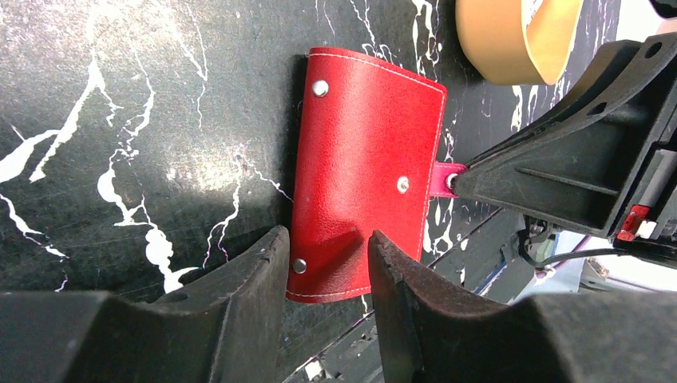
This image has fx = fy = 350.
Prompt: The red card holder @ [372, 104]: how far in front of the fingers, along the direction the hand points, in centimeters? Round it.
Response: Close to 4 centimeters.

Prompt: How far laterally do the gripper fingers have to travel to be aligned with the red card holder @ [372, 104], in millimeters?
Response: 19 millimeters right, more or less.

